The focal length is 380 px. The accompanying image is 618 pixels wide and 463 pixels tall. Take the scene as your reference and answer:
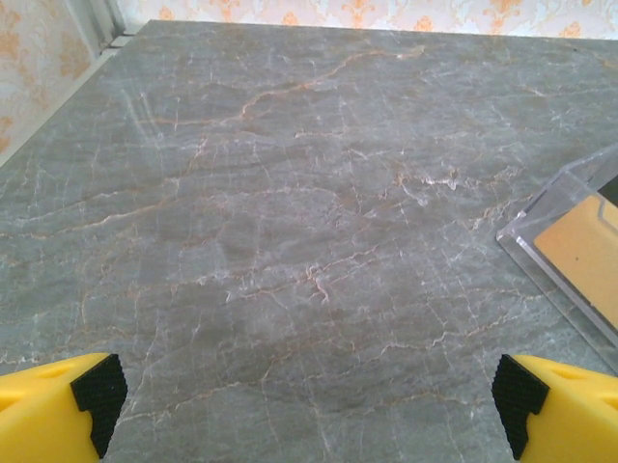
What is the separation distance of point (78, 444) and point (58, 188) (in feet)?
0.70

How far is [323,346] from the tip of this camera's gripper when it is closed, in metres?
0.08

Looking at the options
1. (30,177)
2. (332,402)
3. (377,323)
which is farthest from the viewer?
(30,177)

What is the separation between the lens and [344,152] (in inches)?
10.15

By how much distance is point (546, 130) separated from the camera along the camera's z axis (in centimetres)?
26.7

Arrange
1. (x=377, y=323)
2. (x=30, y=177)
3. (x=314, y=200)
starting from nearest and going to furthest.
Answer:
1. (x=377, y=323)
2. (x=314, y=200)
3. (x=30, y=177)

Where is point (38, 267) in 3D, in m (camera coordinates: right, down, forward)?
(-0.145, 0.019, 0.205)

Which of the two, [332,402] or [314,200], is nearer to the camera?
[332,402]

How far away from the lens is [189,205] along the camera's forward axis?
9.08 inches

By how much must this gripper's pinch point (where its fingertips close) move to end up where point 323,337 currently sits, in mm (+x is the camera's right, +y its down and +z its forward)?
(8, 14, 82)

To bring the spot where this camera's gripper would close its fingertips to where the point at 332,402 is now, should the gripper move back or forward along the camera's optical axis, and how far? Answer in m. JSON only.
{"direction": "forward", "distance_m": 0.064}

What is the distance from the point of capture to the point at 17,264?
0.678 ft

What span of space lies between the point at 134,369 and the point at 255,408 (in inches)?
2.27

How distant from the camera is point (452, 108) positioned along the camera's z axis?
0.29 metres

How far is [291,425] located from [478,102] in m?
0.27

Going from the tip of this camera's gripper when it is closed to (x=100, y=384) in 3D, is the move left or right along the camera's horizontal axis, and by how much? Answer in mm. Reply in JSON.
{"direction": "left", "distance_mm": 47}

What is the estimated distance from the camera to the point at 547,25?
0.37 meters

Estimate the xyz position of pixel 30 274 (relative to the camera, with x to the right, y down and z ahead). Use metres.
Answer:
(-0.147, 0.023, 0.202)

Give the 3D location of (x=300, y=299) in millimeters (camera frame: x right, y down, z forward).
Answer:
(-2, 33, 188)

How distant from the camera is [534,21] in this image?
1.205ft

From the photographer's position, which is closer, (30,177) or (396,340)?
(396,340)

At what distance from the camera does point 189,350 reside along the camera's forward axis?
0.567 ft

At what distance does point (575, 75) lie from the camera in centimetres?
31.4

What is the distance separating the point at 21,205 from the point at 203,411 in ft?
0.59

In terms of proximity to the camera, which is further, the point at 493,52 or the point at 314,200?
the point at 493,52

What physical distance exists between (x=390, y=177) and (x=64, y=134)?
9.45 inches

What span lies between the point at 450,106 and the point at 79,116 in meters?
0.29
